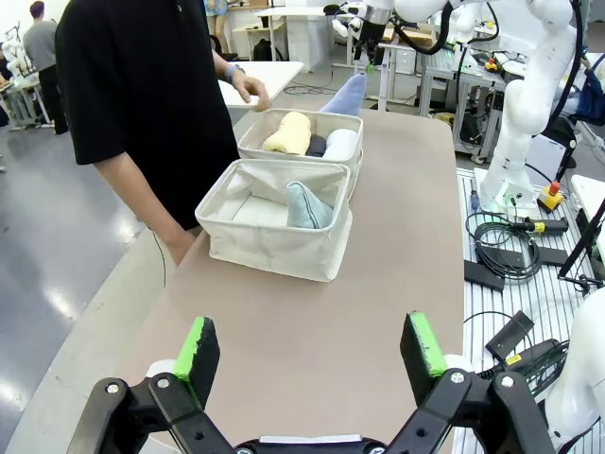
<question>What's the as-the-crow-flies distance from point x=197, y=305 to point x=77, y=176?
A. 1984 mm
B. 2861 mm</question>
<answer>B</answer>
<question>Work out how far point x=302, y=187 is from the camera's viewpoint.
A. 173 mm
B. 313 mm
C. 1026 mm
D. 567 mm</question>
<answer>D</answer>
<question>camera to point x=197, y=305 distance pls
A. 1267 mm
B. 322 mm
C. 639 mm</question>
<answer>C</answer>
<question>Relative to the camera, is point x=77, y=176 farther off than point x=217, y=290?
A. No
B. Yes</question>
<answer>B</answer>
